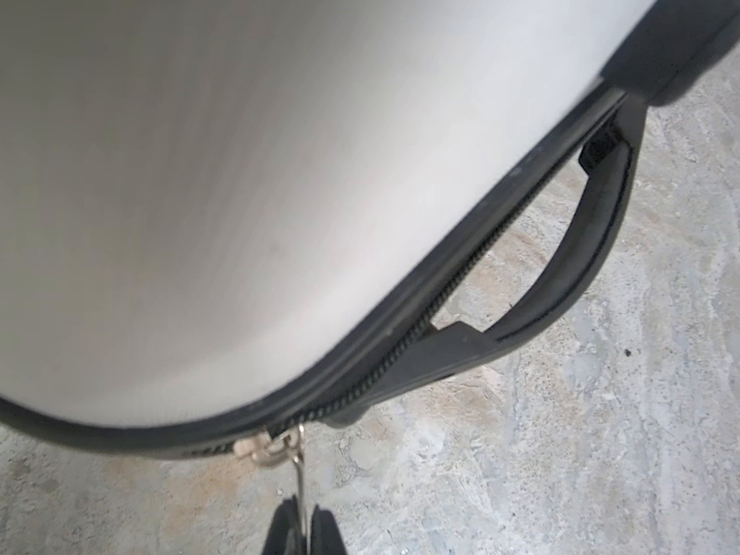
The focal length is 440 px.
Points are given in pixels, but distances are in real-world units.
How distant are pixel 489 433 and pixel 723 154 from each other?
24.5 centimetres

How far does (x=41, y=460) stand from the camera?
0.156 m

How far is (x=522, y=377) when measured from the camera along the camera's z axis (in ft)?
0.739

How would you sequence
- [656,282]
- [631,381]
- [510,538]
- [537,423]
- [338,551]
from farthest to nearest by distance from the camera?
[656,282], [631,381], [537,423], [510,538], [338,551]

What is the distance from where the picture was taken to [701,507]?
226 mm

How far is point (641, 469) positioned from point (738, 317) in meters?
0.106

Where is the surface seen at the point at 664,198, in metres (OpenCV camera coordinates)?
(0.169, -0.044, 0.294)

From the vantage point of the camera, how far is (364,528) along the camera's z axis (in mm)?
181

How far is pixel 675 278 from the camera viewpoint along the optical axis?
0.273m

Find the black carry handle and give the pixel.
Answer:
[575,264]

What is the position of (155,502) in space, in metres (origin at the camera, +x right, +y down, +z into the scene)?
(-0.084, 0.081, 0.162)

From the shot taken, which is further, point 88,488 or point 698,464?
point 698,464

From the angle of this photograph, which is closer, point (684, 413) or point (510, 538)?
point (510, 538)

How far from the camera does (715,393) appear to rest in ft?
0.825

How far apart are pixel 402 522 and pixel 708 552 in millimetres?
135

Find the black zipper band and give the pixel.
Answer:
(396,346)

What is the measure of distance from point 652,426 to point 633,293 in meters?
0.064

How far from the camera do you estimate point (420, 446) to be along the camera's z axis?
20.0 cm

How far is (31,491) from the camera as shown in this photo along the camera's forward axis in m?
0.152
